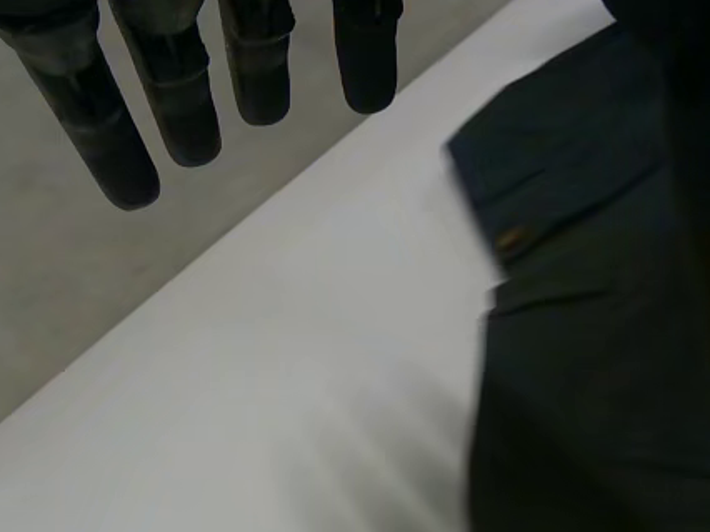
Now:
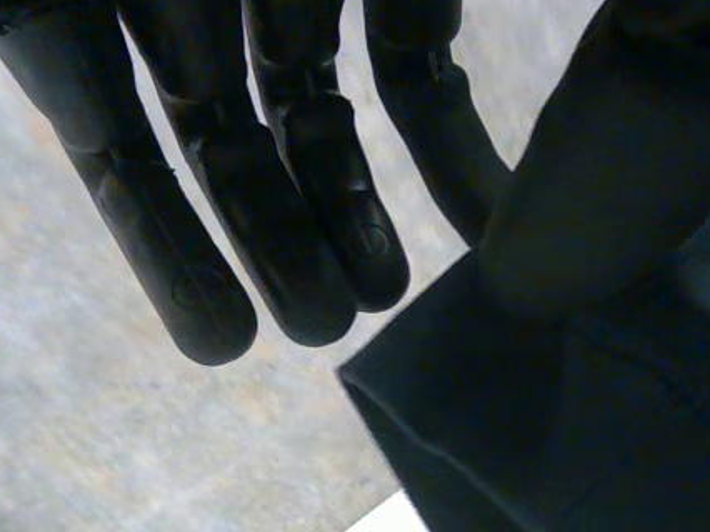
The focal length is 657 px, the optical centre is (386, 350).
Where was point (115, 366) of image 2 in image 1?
out of view
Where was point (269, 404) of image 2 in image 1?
[38, 201]
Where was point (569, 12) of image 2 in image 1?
out of view
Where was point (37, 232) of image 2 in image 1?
out of view
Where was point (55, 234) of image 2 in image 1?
out of view
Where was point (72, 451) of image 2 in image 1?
out of view
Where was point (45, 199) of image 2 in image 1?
out of view
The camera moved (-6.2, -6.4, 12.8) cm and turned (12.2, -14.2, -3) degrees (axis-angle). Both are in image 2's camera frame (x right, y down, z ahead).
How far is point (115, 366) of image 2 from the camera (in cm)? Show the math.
In image 1: out of view, so can't triangulate
Depth ≈ 56.9 cm
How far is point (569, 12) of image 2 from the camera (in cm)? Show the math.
In image 1: out of view, so can't triangulate
Depth ≈ 59.0 cm
